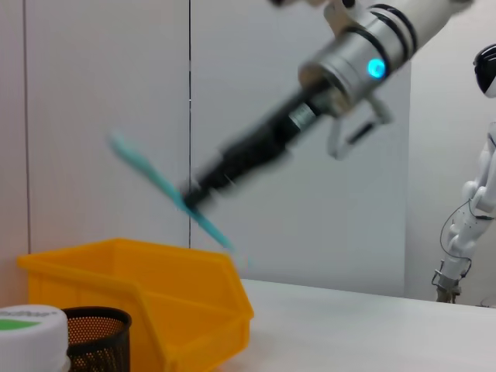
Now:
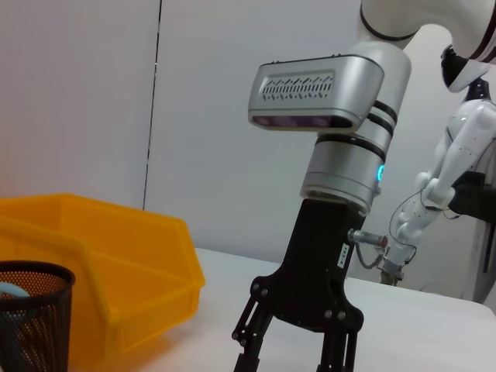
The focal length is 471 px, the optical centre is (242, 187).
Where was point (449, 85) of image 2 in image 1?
[485, 91]
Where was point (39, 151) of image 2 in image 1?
[89, 200]
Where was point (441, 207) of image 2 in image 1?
[492, 215]
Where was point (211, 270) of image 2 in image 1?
[259, 300]
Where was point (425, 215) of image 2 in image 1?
[477, 225]
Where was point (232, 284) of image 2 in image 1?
[282, 313]
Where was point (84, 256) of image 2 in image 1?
[139, 297]
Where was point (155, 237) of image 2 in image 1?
[202, 273]
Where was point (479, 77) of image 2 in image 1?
out of view
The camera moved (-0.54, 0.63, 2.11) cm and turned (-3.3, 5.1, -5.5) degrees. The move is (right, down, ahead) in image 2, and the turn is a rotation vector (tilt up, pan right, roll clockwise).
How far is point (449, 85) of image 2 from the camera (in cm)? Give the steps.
Match in image 1: (485, 91)
Lens distortion: small
With the camera's turn undone = (485, 91) rotated by (3.3, -5.1, 5.5) degrees = (446, 88)
Parallax in x = 446 - 449 = -3 px, too small to triangulate
Estimated depth: about 201.0 cm
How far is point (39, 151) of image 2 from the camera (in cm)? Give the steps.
Match in image 1: (89, 200)
Lens distortion: small
With the camera's turn undone = (89, 200) rotated by (3.3, -5.1, 5.5) degrees = (42, 156)
Parallax in y = 156 - 151 = 5 px, too small to triangulate
Estimated depth: about 75.1 cm
